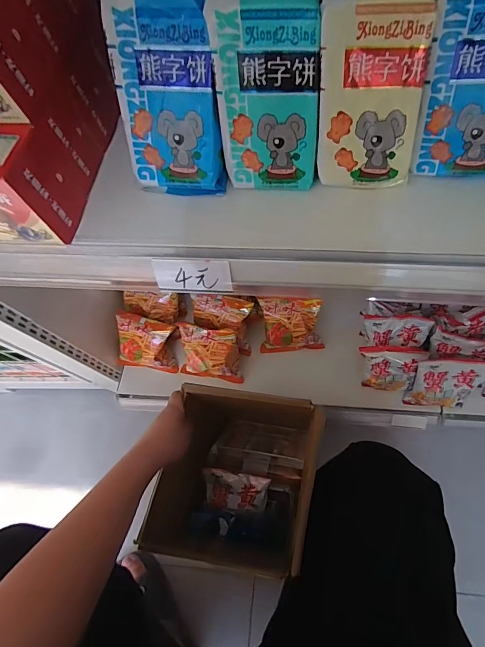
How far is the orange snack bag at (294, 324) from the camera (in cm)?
80.2
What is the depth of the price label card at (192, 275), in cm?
36.3
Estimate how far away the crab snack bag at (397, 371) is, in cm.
73.6
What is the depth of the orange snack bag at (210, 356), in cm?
79.1
